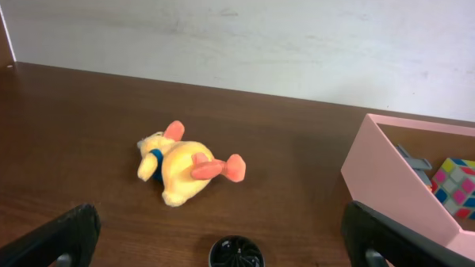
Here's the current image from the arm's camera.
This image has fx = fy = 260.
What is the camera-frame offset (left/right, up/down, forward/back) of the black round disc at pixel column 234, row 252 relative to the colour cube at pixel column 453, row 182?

Left 28.8 cm, then down 4.5 cm, then back 8.8 cm

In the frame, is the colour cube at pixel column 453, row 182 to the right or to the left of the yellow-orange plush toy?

Right

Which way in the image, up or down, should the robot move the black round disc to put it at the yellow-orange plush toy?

Up

